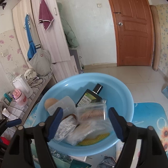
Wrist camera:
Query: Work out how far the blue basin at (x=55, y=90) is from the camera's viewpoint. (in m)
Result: Estimated at 0.249 m.
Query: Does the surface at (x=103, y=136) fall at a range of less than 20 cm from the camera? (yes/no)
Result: Yes
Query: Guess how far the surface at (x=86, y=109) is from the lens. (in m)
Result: I'd say 0.139 m.
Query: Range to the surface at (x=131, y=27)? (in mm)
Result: Roughly 941 mm from the viewpoint.
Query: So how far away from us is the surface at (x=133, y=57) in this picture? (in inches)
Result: That's 51.2 in.
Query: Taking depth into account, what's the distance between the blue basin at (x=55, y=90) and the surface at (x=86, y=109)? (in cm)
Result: About 14.9 cm, straight-line.
